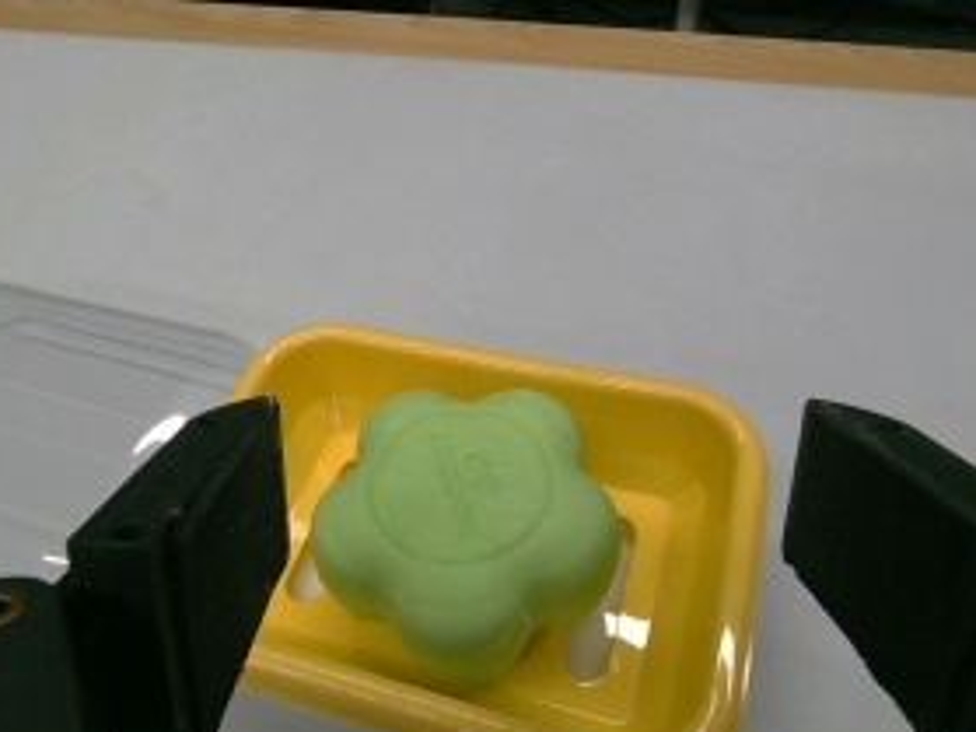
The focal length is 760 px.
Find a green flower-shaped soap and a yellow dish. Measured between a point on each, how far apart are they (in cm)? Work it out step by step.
Green flower-shaped soap: at (463, 523), depth ≈ 15.1 cm
Yellow dish: at (669, 625), depth ≈ 17.0 cm
Gap in the image plane ≈ 5.2 cm
Depth gap = 17.0 − 15.1 = 1.9 cm
Distance = √(gap in the image plane² + depth gap²) = √(5.2² + 1.9²) = 5.5 cm
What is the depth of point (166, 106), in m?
0.350
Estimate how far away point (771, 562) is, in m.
0.190
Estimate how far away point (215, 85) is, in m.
0.357
